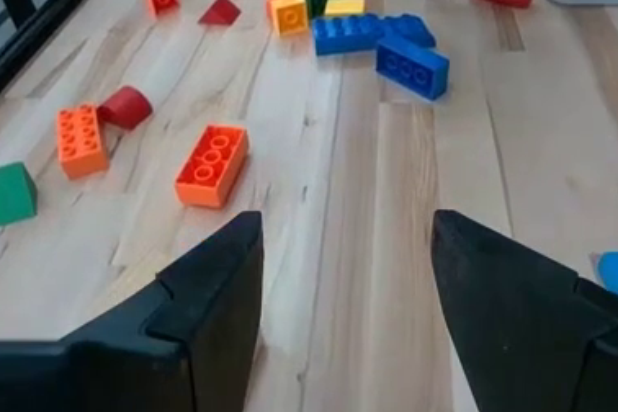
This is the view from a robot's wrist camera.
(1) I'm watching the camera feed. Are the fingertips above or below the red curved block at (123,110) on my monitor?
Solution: Below.
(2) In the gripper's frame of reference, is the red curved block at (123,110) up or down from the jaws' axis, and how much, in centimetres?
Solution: Down 6.8 cm.
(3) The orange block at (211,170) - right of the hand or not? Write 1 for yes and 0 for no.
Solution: 0
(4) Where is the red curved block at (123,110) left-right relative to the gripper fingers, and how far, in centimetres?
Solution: Left 15.7 cm.
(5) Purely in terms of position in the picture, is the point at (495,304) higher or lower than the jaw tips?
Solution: Lower.
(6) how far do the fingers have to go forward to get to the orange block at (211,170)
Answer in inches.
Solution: 9.6 in.
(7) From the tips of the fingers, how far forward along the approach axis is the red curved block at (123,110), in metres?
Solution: 0.328 m.
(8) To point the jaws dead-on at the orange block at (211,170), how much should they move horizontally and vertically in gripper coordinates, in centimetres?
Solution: Left 7.1 cm / down 8.7 cm.
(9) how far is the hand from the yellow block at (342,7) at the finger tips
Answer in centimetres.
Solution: 45.0 cm.
